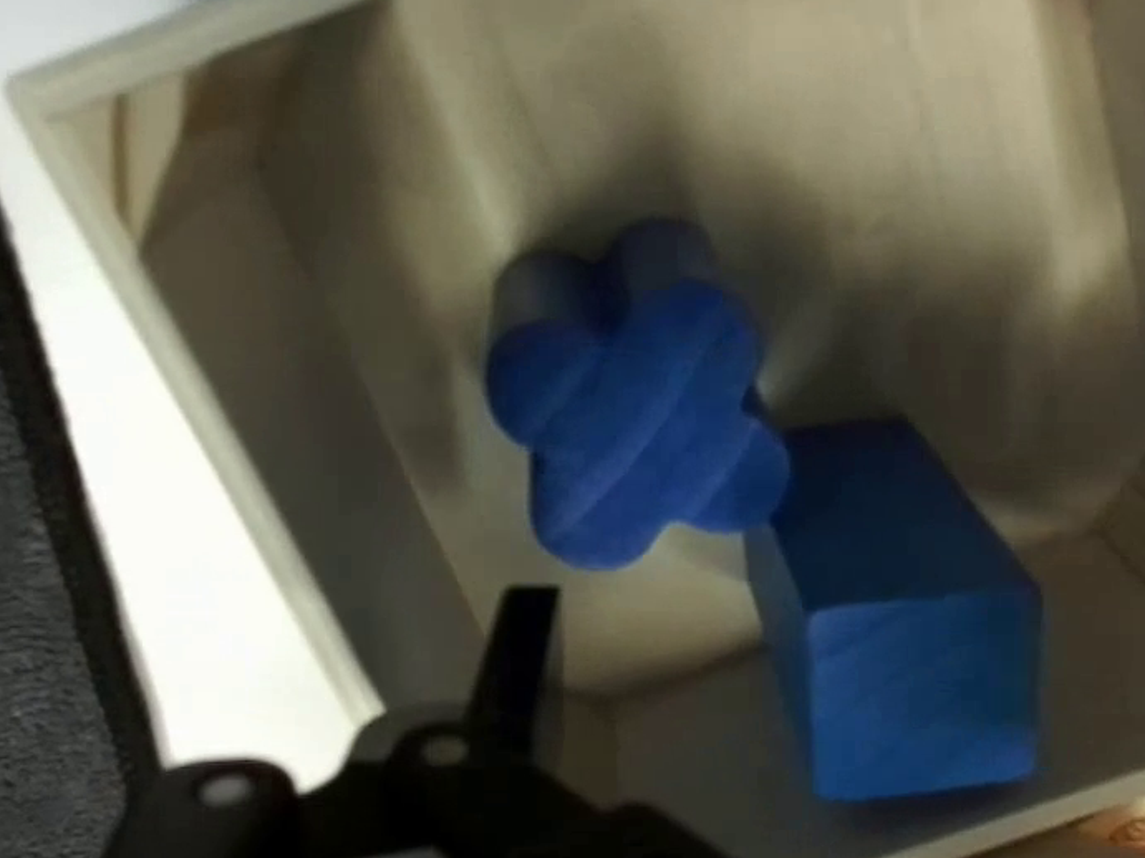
- How wide is the blue clover block at x=623, y=353 from the gripper's point of view? Answer in a sentence.
- The width of the blue clover block at x=623, y=353 is 34 millimeters.
- What's the depth of the long blue block at x=897, y=593 in this frame? Answer in a sentence.
- Along the camera's viewing axis, the long blue block at x=897, y=593 is 154 millimeters out.
